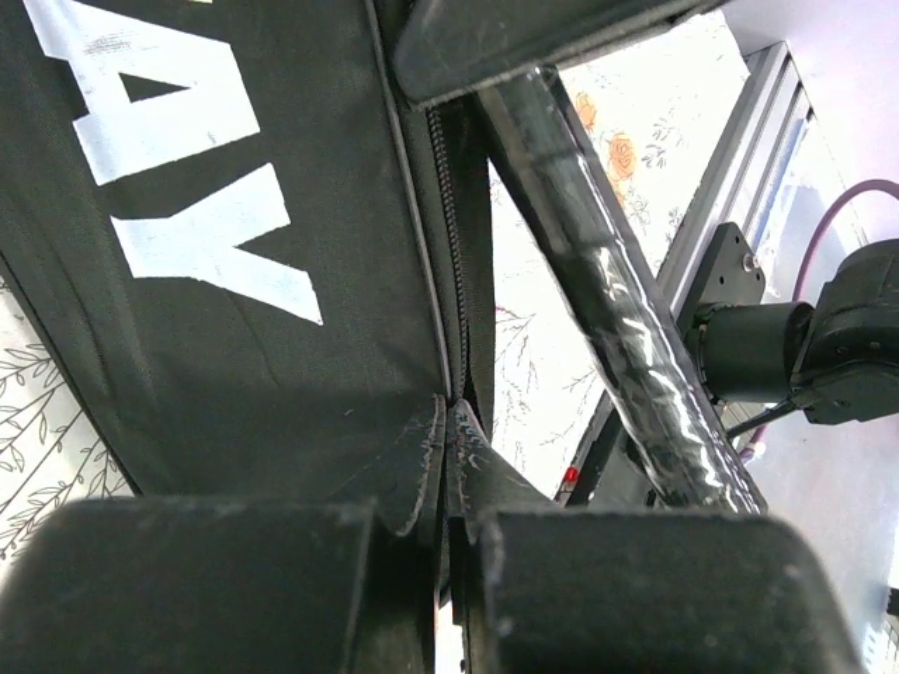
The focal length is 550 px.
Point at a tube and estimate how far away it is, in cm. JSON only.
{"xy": [544, 155], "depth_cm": 13.7}
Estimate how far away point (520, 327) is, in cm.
28.0
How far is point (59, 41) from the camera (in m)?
0.147
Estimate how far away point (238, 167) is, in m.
0.158
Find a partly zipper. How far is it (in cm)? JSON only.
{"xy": [436, 127], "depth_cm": 15.0}
